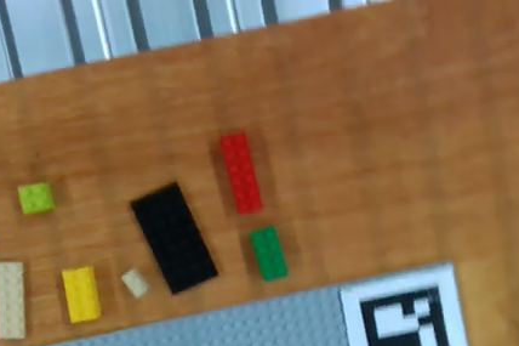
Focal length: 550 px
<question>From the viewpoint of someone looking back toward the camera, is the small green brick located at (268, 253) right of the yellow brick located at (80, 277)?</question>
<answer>No.</answer>
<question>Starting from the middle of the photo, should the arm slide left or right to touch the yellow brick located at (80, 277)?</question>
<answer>Left.</answer>
